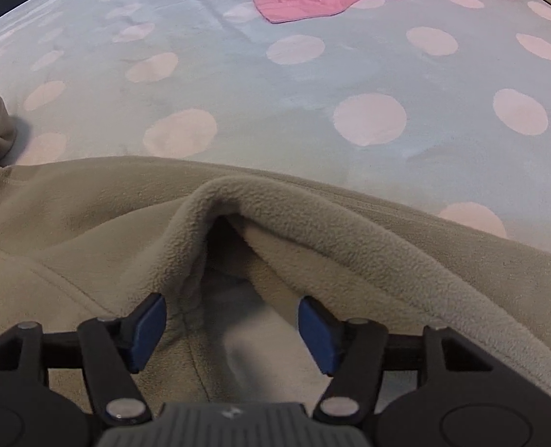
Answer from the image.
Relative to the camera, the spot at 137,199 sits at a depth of 25.5 cm.
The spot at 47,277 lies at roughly 19.8 cm from the camera.
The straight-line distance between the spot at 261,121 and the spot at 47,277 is 23.7 cm.
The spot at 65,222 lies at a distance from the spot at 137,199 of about 7.0 cm.
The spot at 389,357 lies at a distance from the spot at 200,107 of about 33.5 cm.
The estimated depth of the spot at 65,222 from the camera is 26.0 cm.
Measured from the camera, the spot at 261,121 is 34.2 cm away.
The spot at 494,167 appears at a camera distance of 28.3 cm.
